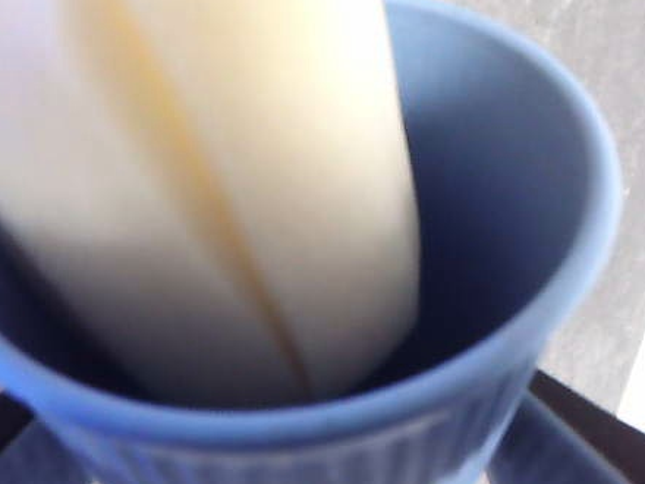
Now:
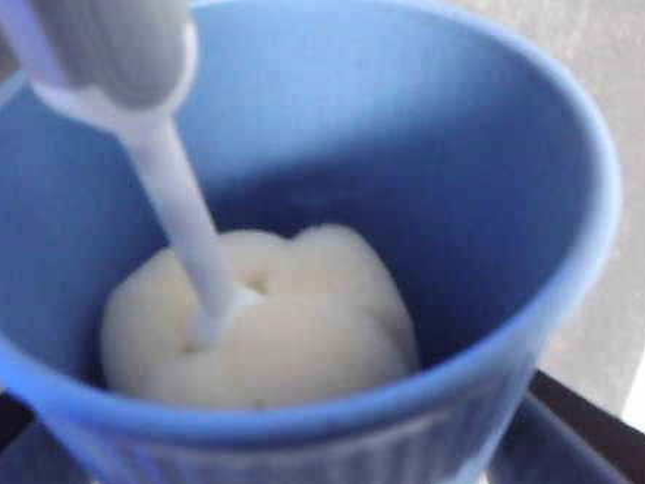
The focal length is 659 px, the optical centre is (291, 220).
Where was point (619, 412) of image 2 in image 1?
[629, 354]
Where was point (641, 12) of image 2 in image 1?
out of view
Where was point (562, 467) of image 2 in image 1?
on the gripper
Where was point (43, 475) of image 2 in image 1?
on the gripper
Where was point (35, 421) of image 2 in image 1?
on the gripper
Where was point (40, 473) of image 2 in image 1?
on the gripper
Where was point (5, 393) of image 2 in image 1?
on the gripper
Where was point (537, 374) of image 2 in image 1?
on the gripper
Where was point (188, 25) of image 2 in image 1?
out of view
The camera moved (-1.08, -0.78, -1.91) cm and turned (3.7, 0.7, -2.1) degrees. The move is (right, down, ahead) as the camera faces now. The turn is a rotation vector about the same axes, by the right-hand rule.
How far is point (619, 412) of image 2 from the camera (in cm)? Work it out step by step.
In image 1: (629, 354)
Lens distortion: small
Corrected for the turn = (629, 354) rotated by (-3.7, -0.7, 2.1) degrees = (618, 410)
Parallax in y = 410 - 412 = -2 px, too small to triangulate
Depth ≈ 73.0 cm
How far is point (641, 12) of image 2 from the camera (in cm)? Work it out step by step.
In image 1: out of view, so can't triangulate
Depth ≈ 40.0 cm
